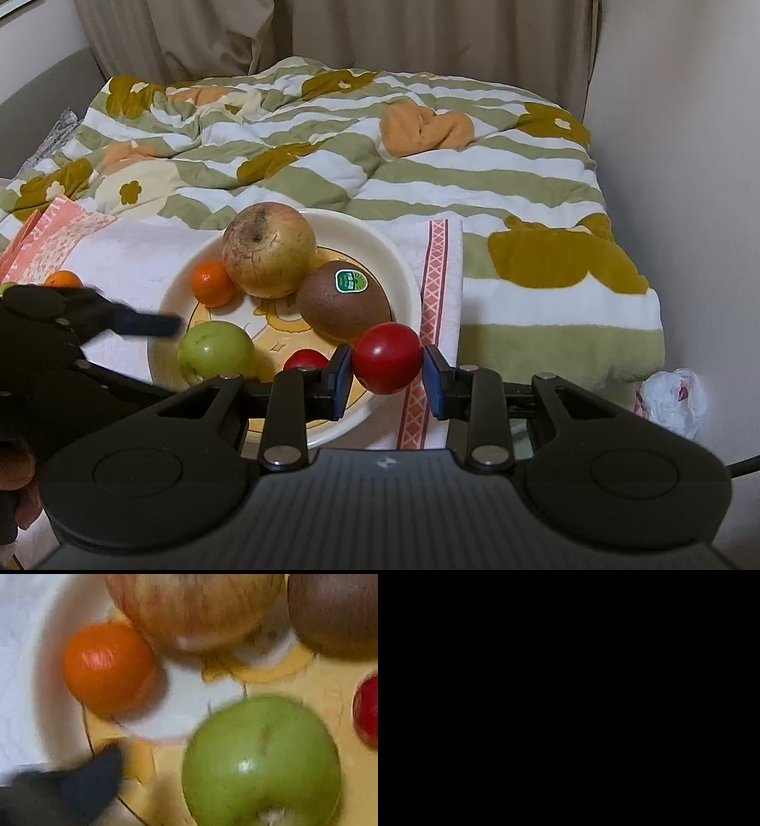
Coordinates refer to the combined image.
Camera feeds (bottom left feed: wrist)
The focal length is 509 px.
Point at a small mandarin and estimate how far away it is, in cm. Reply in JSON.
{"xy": [108, 667], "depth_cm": 18.7}
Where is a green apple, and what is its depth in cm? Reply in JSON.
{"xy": [262, 784], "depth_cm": 13.0}
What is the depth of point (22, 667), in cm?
18.2
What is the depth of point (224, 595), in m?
0.184
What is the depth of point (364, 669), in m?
0.223
